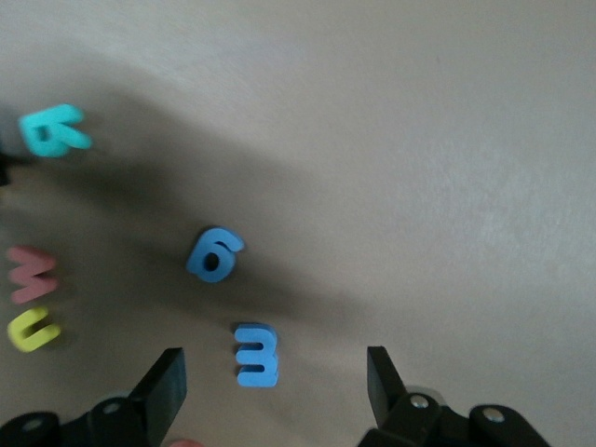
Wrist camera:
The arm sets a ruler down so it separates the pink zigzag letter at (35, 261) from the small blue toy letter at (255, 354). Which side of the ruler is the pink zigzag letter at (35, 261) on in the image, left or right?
left
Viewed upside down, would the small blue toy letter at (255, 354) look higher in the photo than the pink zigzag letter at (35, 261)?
yes
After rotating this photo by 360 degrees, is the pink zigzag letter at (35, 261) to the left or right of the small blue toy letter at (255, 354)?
left
